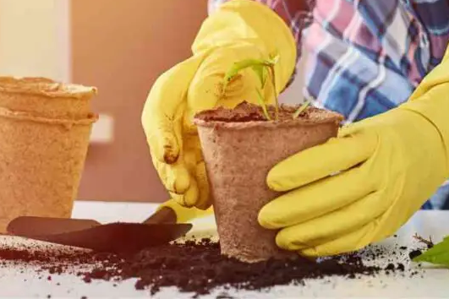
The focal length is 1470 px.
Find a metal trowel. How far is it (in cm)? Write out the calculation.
Location: (103, 232)
Edge pixels: (8, 231), (191, 227)
Size in the image = sqrt((191 - 8)^2 + (231 - 227)^2) = 183 px
Real size: about 15.1 cm
Depth = focal length * real size / size in the image = 1470 * 15.1 / 183 = 121.3 cm
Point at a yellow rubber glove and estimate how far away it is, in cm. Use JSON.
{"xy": [387, 159], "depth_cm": 114.9}
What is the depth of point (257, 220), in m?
1.124
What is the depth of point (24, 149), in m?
1.279
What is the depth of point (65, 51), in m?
1.711
